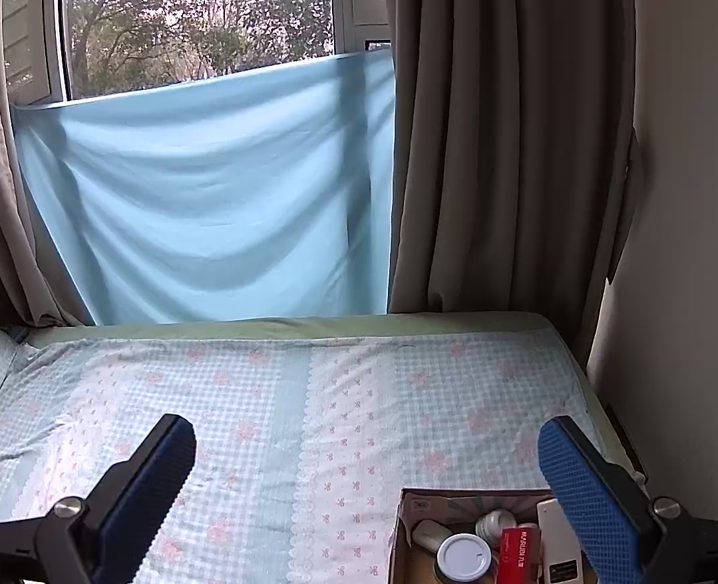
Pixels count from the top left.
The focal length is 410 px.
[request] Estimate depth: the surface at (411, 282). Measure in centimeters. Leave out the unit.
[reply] 102.2
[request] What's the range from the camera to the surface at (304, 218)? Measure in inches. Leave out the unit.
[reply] 44.4
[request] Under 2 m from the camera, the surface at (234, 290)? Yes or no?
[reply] yes
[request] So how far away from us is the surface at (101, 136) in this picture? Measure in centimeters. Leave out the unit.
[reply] 97.7
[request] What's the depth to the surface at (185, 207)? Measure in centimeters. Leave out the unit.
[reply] 110.3
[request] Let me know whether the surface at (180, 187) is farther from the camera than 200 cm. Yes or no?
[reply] no
